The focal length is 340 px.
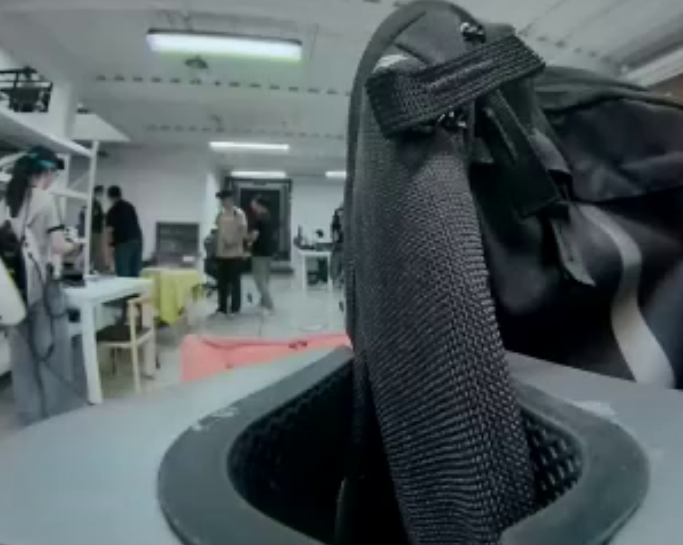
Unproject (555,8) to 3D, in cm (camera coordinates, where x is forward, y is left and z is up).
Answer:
(191.6, -172.7, 207.4)

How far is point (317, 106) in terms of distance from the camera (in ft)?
14.587

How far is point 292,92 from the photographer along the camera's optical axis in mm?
3956

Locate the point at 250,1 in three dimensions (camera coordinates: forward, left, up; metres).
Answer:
(1.992, 0.731, 1.906)

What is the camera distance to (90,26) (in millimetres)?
2362

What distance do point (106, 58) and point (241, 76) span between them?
1551 mm

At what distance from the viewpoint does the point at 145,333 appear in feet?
8.180

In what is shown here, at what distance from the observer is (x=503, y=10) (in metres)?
2.054

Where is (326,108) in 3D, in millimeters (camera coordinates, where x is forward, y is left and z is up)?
(4492, 254, 2273)

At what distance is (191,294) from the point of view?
358.6 cm

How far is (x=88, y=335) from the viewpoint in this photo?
1.928 m

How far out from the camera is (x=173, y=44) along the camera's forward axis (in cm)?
220.9

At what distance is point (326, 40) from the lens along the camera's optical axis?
272.9cm
